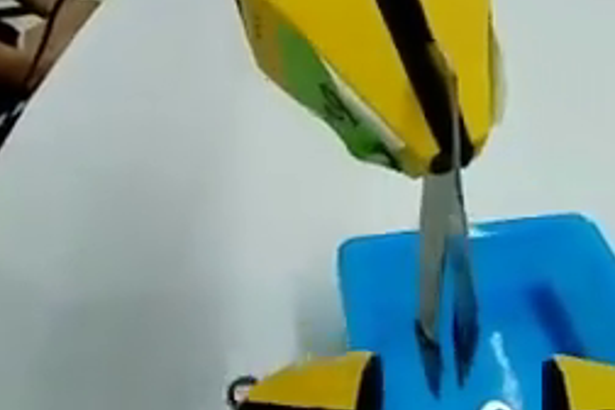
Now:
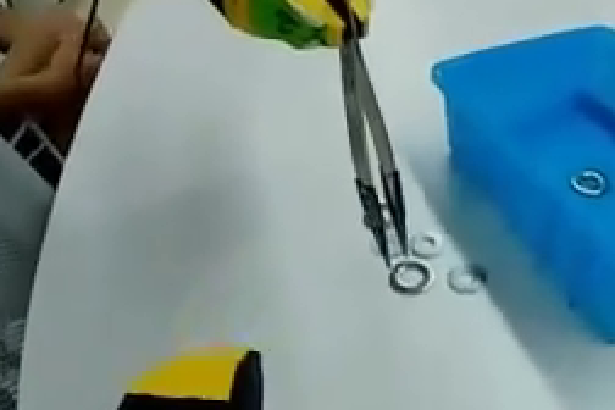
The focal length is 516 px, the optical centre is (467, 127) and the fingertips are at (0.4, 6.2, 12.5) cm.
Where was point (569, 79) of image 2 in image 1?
[531, 267]
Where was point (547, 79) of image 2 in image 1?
[506, 263]
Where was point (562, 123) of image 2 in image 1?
[505, 321]
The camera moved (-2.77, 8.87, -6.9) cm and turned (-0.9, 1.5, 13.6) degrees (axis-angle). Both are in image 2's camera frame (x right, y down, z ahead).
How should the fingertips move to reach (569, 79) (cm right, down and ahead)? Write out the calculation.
Match in image 1: (531, 267)
Lens distortion: small
Without the rotation = (531, 267) rotated by (0.9, -1.5, -13.6) degrees = (547, 241)
Parallax in y = 241 − 79 = 162 px
Pixels from centre = 241 − 127 = 114 px
Depth = (focal length × move down − pixels from centre × move ahead) / parallax = (516 × 8.87 − 114 × (-6.9)) / 162 = (4576.92 − (-786.6)) / 162 = 5363.52 / 162 = 33.1 cm
Right of the camera ≈ 6.7 cm
Down from the camera ≈ -3.1 cm
From the fingertips = (right, down, depth) − fingertips = (6.7, -3.1, 33.1) − (0.4, 6.2, 12.5) = (6.3, -9.3, 20.6) cm
Between the fingers? no
